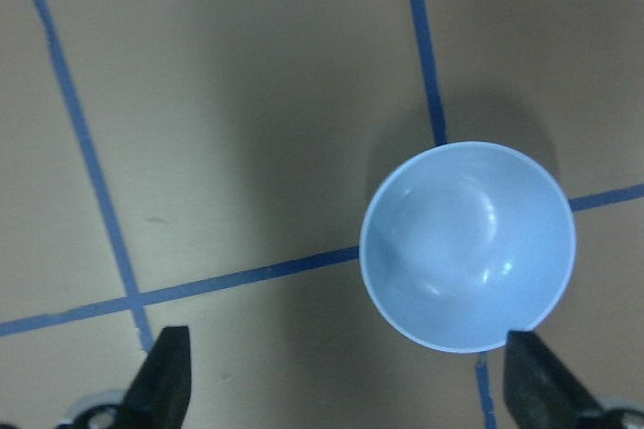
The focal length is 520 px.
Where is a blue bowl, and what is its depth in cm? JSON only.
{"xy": [467, 232], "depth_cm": 36.3}
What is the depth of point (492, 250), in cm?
36.1
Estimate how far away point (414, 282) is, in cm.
36.2
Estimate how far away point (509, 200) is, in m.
0.344
